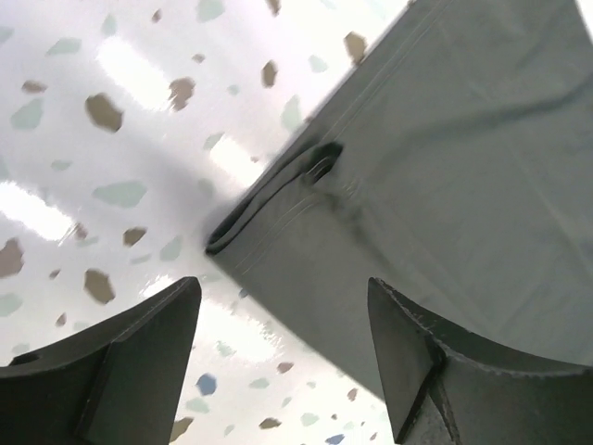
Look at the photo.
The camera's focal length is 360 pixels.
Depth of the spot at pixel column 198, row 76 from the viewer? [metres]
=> 0.191 m or so.
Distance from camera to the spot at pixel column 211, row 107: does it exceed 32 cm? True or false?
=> False
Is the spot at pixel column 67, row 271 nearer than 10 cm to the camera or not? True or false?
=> False
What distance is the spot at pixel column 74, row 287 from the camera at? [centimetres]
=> Depth: 19.1 cm.
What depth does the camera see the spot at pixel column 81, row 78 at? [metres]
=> The depth is 0.172 m.
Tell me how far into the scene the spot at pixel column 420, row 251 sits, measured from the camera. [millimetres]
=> Looks like 272 mm.
